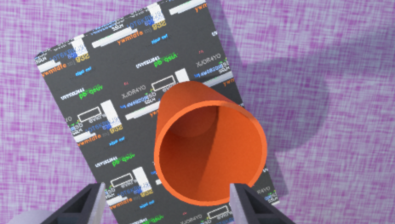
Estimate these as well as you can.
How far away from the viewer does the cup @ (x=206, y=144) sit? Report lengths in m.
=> 0.333m
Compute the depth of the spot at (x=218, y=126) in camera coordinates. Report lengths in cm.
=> 33.6cm
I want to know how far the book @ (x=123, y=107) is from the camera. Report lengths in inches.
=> 13.1in
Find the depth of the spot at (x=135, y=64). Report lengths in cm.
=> 32.4cm
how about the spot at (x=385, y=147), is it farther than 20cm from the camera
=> yep
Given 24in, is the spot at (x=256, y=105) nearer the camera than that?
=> yep
